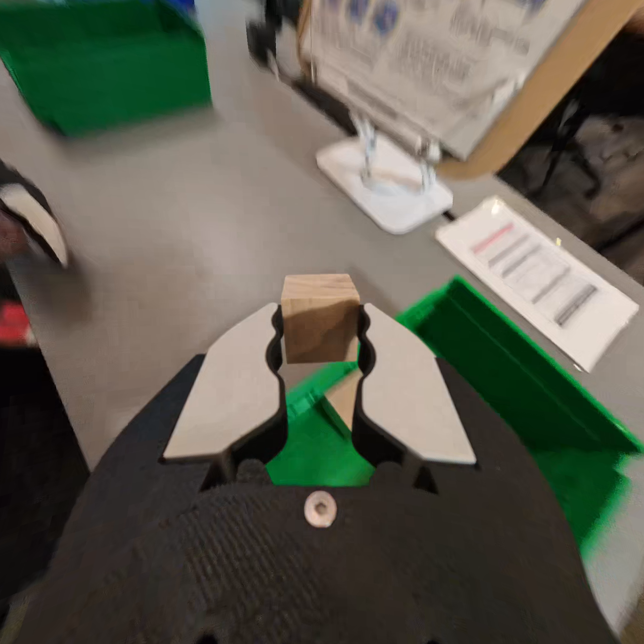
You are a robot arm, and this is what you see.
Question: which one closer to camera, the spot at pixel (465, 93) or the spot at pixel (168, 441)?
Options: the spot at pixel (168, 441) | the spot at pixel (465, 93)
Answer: the spot at pixel (168, 441)

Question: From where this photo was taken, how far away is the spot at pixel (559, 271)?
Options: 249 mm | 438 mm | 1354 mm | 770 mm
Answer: 438 mm

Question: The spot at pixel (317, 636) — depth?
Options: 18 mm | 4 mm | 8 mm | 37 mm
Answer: 37 mm

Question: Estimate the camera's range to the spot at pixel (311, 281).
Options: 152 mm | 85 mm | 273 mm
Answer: 152 mm

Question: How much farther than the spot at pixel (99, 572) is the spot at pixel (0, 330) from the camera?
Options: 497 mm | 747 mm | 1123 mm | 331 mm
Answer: 331 mm

